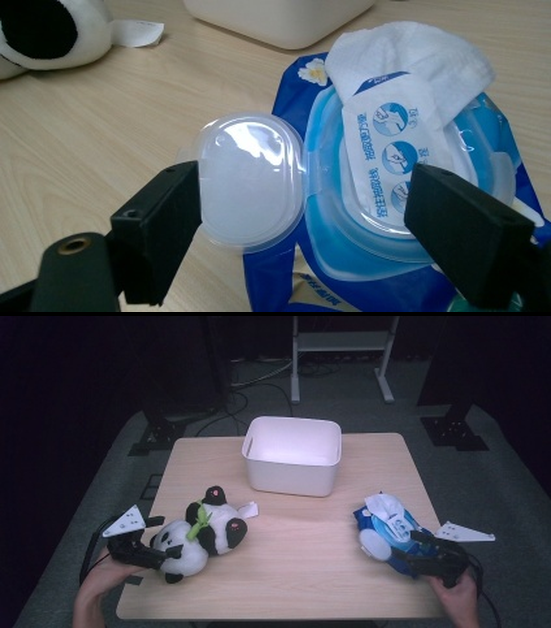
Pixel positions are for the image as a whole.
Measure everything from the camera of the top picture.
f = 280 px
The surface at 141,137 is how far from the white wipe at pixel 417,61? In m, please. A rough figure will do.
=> about 0.23 m
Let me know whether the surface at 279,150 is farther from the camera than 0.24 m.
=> no
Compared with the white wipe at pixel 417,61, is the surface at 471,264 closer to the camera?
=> yes
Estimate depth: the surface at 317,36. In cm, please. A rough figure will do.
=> about 30 cm
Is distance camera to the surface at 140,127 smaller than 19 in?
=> yes
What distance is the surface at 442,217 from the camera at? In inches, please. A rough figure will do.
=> about 3 in
